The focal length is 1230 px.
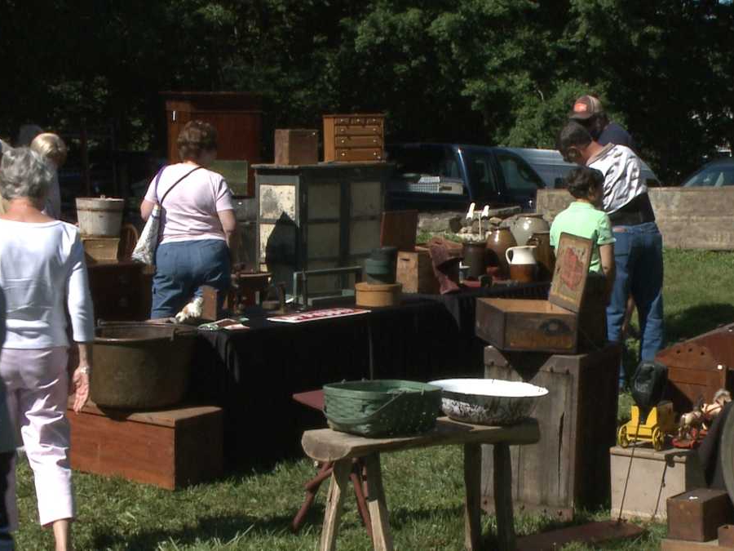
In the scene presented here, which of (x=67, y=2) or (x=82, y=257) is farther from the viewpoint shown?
(x=67, y=2)

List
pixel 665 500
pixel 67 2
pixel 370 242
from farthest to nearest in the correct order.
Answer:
pixel 67 2 → pixel 370 242 → pixel 665 500

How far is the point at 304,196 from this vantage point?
9.05 m

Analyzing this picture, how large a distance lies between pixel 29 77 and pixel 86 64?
150 centimetres

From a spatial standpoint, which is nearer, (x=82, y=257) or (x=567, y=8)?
(x=82, y=257)

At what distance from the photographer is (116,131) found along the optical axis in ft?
79.5

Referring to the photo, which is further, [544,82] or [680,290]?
[544,82]

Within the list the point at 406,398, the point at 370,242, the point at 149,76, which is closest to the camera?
the point at 406,398

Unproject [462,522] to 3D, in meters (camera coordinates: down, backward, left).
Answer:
(1.05, -5.23, -0.40)

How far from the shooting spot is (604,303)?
18.1 feet

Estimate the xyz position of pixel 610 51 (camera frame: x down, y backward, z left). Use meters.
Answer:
(-3.97, -21.72, -4.31)

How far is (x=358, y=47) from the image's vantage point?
21.9 m

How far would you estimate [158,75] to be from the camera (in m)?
21.3

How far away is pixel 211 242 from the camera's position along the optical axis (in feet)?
21.2

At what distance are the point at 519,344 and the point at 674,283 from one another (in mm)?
6989

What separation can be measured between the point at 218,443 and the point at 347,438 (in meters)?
2.06

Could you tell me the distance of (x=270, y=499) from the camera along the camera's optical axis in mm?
5695

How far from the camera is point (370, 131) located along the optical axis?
9.70 metres

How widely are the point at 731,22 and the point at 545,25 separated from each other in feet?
13.5

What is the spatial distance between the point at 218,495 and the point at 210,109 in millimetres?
5738

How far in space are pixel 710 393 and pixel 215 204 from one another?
269 centimetres

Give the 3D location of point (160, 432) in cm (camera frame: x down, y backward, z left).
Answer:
(73, -576, 97)

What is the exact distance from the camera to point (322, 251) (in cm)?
930
